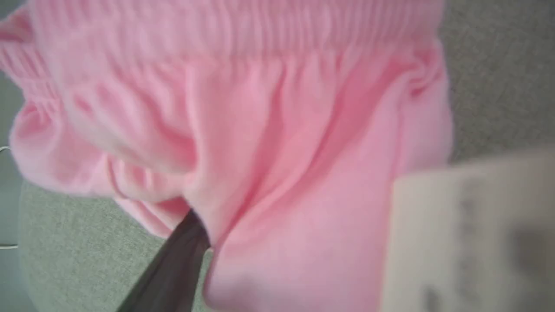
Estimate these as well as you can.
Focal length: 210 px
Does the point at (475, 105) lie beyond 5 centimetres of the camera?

Yes

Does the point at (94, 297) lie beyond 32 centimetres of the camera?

No

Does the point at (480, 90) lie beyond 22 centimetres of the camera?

No

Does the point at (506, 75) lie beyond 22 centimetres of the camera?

No

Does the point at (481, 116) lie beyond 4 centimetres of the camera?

Yes

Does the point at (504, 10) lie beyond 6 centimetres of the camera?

Yes

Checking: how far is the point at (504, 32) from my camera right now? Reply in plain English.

The distance from the camera to the point at (504, 32) comes out to 9.2 centimetres.

